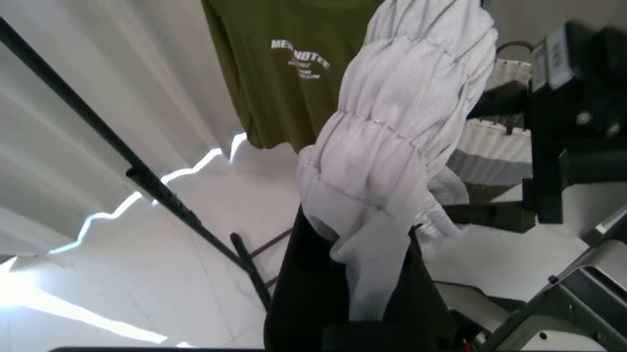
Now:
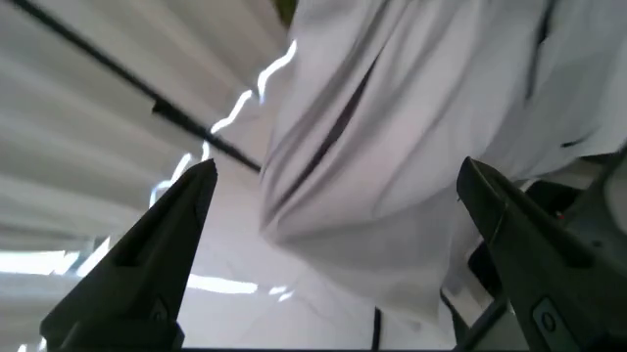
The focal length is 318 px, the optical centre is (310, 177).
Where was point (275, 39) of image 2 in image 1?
hidden
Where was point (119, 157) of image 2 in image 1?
[64, 179]
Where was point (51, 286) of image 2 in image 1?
out of view
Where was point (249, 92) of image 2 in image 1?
[218, 148]
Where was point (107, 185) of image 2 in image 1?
[39, 203]
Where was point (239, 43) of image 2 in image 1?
[223, 105]
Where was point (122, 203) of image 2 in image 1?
[46, 224]
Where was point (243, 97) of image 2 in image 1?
[211, 151]
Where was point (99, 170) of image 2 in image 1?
[37, 186]
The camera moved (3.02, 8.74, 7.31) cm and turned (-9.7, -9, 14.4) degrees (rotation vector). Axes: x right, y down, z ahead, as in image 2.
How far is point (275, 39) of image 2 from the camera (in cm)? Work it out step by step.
In image 1: hidden, so can't triangulate
Depth by eye: about 147.8 cm
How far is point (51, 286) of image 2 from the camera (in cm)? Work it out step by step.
In image 1: out of view, so can't triangulate
Depth by eye: about 145.4 cm
